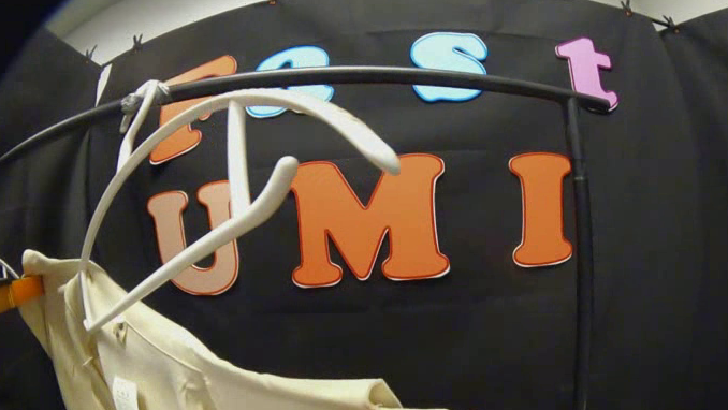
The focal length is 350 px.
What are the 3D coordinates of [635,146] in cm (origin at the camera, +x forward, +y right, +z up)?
(72.2, 72.1, 22.5)

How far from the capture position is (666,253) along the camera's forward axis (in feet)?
2.184

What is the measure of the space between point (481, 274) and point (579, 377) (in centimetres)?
46.0

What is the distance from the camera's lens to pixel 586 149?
0.739m

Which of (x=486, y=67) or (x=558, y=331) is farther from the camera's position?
(x=486, y=67)

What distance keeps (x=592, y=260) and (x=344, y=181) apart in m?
0.586

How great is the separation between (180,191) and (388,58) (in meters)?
0.669

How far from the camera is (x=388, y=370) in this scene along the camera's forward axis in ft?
2.357

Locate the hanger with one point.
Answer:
(239, 161)

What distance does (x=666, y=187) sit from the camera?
2.265 ft

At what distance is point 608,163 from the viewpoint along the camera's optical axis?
2.382 ft

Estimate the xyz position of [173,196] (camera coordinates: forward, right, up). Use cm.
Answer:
(85.8, -54.0, 5.0)

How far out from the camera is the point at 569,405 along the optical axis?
640mm

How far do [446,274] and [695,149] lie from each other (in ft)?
3.014

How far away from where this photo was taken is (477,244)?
2.412ft

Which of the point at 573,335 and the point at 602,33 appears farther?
the point at 602,33

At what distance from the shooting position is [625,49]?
0.766m
